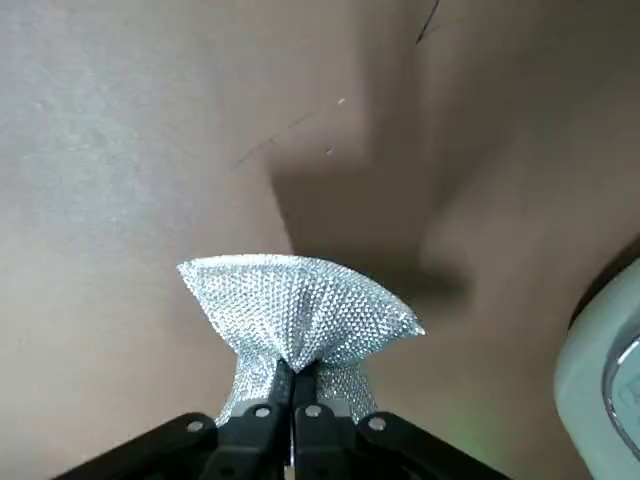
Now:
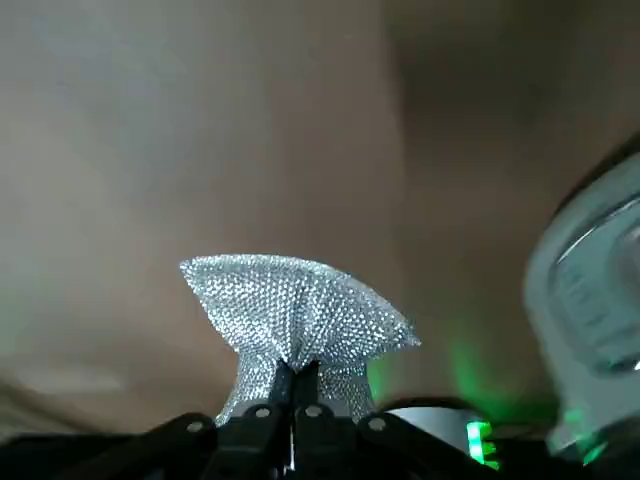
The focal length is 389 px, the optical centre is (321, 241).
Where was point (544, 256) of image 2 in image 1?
[588, 359]
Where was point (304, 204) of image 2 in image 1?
hidden
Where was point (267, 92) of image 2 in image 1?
[238, 169]
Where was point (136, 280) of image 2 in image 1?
[70, 402]
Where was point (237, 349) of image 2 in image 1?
moved
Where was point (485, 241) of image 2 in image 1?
[503, 338]
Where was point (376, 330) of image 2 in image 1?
moved
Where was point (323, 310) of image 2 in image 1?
moved
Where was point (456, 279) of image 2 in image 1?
[469, 383]
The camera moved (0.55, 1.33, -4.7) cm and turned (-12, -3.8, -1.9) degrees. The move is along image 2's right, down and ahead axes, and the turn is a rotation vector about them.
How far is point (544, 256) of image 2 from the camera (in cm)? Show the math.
Same point in image 1: (588, 359)
Lens distortion: small
Without the rotation = (588, 359) rotated by (12, 3.8, 1.9) degrees = (612, 287)
Shift in x = 612 − 544 = 68 px
Pixels from centre = 612 − 321 = 291 px
Depth = (focal length × move right − pixels from centre × move ahead) / shift = (389 × 0.55 − 291 × (-4.7)) / 68 = (213.95 − (-1367.7)) / 68 = 1581.65 / 68 = 23.3 cm
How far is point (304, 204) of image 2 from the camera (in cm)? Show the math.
Same point in image 1: hidden, so can't triangulate
Depth ≈ 25.8 cm
